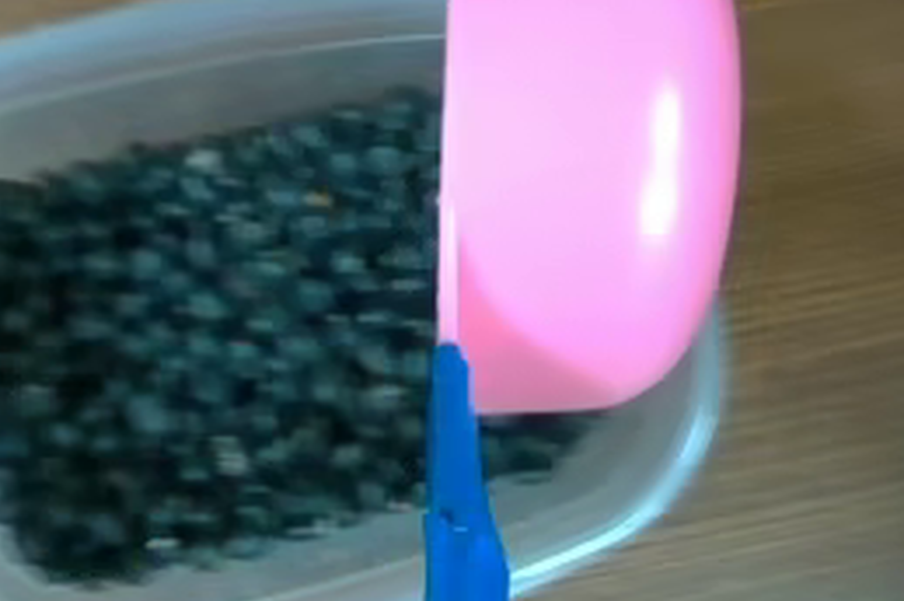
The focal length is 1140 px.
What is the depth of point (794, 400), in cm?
31.2
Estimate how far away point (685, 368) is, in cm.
22.7
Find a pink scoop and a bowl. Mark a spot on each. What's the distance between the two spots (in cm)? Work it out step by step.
Pink scoop: at (591, 124), depth ≈ 11.8 cm
Bowl: at (211, 61), depth ≈ 21.2 cm
Gap in the image plane ≈ 6.8 cm
Depth gap = 21.2 - 11.8 = 9.4 cm
Straight-line distance = √(gap in the image plane² + depth gap²) = √(6.8² + 9.4²) = 11.6 cm
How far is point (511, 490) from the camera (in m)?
0.245
